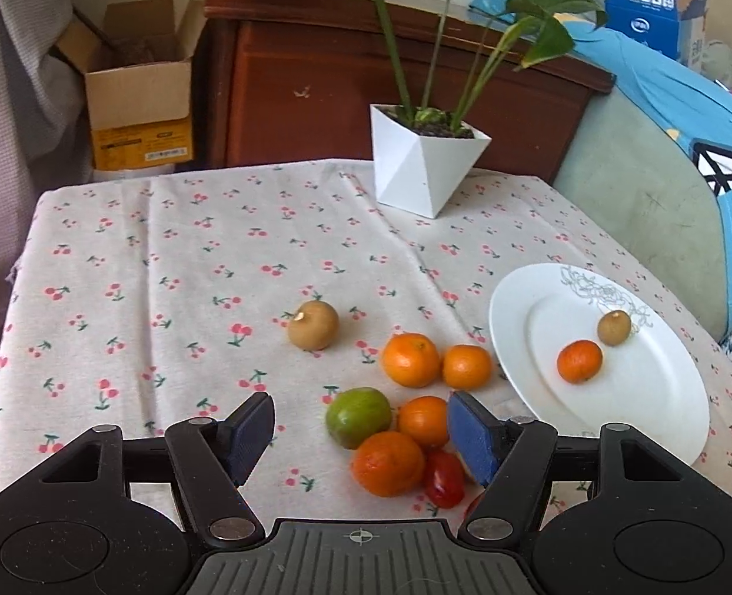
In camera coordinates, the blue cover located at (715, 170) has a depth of 359 mm.
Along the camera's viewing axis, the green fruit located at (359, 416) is 201 mm out.
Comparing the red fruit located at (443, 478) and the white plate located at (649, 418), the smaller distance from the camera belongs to the red fruit.
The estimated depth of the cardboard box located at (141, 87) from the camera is 405 mm.
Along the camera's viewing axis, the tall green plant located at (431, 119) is 366 mm out.
